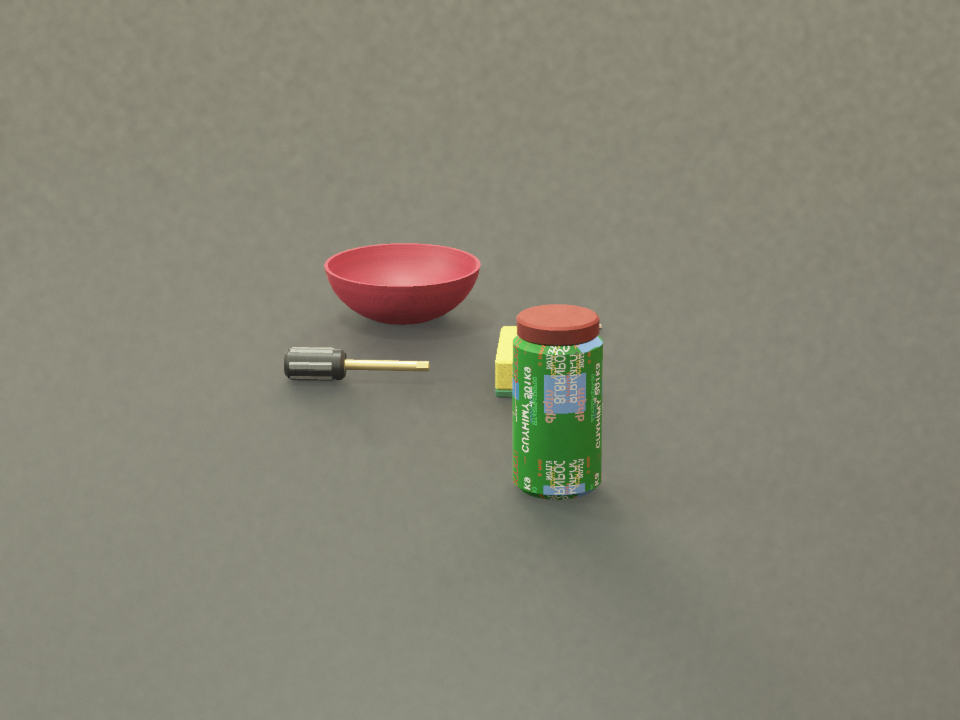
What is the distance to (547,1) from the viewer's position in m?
4.177

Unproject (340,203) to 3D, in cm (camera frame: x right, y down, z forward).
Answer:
(-14.1, -15.8, 319.8)

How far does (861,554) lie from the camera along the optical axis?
226.8cm

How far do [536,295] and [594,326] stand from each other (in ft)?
1.777

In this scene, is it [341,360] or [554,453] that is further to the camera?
[341,360]

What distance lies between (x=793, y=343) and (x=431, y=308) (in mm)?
318

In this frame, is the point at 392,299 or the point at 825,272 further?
the point at 825,272

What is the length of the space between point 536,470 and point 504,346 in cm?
28.4

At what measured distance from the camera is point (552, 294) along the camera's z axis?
289.0cm

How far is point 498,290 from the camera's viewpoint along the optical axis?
2.903 meters

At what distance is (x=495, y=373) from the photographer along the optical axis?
102.48 inches

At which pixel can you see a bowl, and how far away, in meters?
[402, 280], 2.875 meters

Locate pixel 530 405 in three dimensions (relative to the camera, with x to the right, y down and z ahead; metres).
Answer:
(0.038, 0.034, 2.355)

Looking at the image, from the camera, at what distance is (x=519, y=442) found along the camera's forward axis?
2.373 m

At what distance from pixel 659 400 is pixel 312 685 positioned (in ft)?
2.076

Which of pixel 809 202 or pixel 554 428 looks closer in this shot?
pixel 554 428

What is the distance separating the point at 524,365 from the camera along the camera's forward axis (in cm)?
234.9

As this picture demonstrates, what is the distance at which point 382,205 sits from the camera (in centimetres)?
319.0
